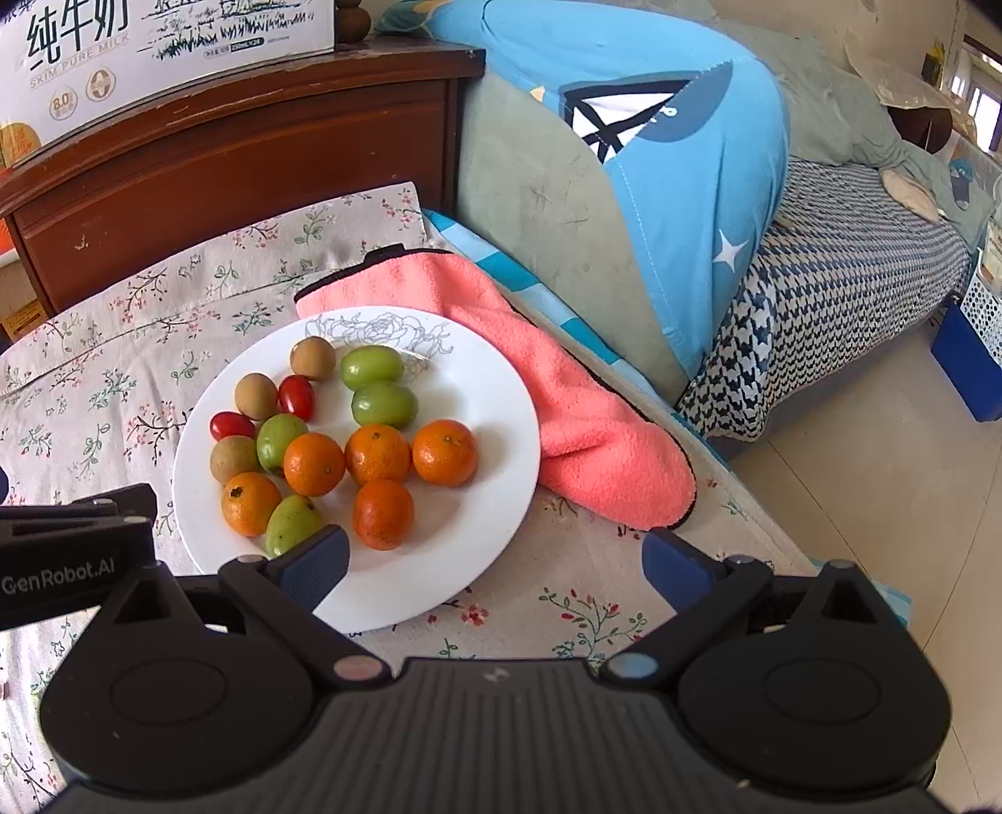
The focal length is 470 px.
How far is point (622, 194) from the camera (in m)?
0.267
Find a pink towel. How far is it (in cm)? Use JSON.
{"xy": [607, 459], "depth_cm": 22.8}
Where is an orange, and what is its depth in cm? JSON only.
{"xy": [314, 459], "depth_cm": 20.2}
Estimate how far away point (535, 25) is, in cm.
26.6
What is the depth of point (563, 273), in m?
0.370
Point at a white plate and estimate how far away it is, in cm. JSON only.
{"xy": [457, 377], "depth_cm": 27.2}
